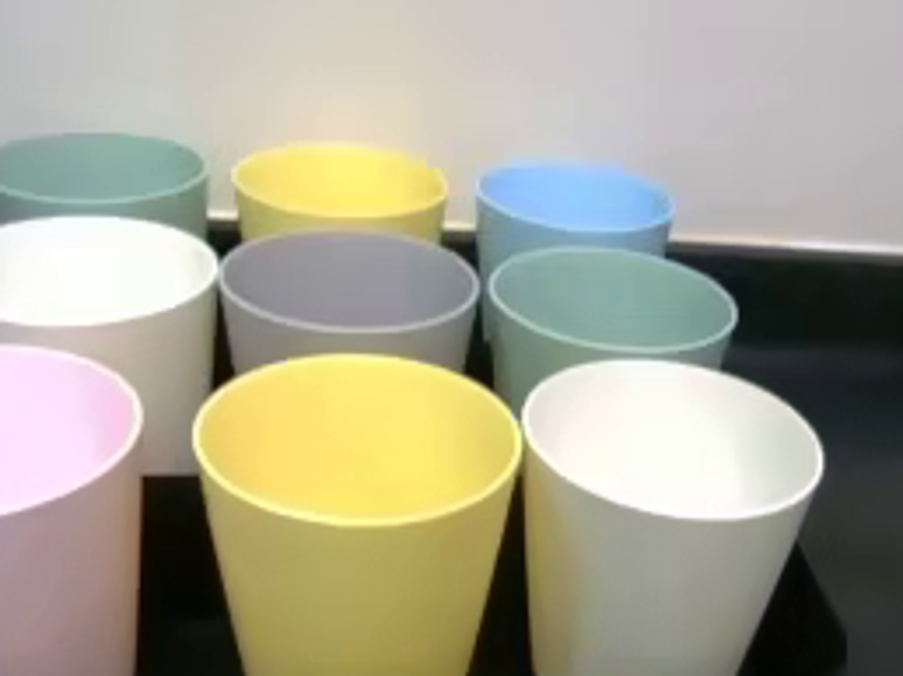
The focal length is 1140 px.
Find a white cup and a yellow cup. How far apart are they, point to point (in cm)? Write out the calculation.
White cup: at (673, 471), depth: about 30.9 cm
Yellow cup: at (355, 443), depth: about 28.8 cm
Difference across the image: about 8.2 cm
Depth difference = 30.9 - 28.8 = 2.1 cm
Straight-line distance = sqrt(difference across the image^2 + depth difference^2) = sqrt(8.2^2 + 2.1^2) = 8.5 cm
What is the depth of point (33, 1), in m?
0.410
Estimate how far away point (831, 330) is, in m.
0.523
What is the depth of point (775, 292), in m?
0.507
